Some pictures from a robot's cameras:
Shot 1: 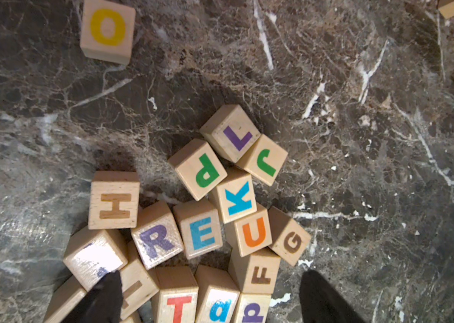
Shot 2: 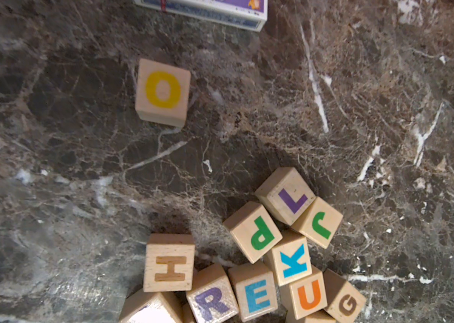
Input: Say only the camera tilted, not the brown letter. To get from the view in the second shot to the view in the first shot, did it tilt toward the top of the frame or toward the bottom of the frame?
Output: toward the bottom of the frame
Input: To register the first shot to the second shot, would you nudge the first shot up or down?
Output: down
